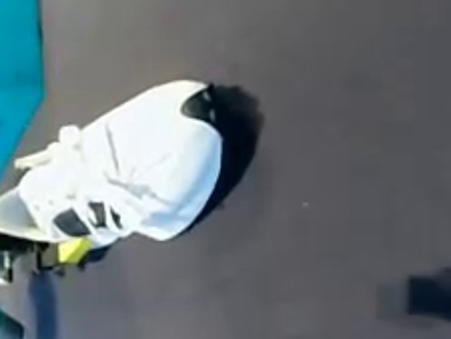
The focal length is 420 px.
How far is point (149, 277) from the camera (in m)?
0.409
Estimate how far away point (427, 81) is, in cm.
19.1
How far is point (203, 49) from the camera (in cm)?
32.8
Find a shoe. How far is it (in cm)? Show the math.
Location: (119, 177)
Opposite edges: (87, 124), (137, 234)
Size in pixels = sqrt((137 - 87)^2 + (234 - 124)^2) = 121 px
True size: about 9.8 cm
Distance = focal length * true size / size in pixels = 420 * 9.8 / 121 = 34.0 cm
